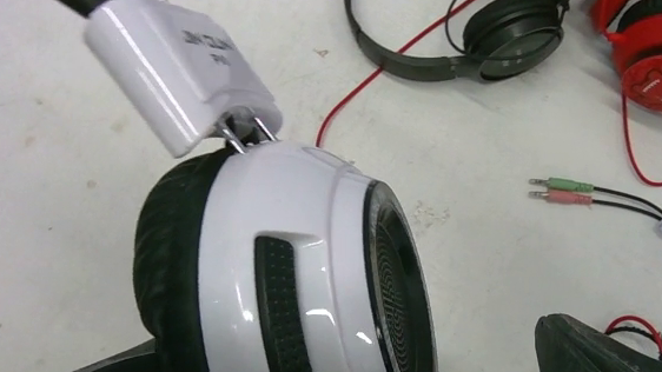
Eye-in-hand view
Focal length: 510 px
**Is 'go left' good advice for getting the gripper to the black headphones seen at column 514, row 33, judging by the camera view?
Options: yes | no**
no

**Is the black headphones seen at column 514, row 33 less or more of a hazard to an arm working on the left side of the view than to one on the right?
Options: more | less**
less

